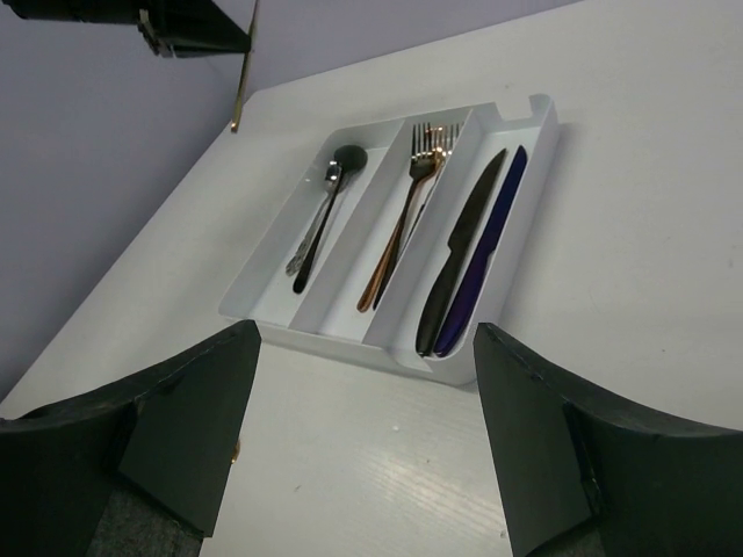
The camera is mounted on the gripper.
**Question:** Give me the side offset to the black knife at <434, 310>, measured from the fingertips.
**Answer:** right by 0.045 meters

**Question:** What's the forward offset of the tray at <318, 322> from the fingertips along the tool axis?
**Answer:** 0.144 meters

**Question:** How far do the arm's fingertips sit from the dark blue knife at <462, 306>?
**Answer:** 0.197 meters

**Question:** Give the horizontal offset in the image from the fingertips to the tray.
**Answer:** left by 0.050 meters

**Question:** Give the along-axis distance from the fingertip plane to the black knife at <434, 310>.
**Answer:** 0.121 meters

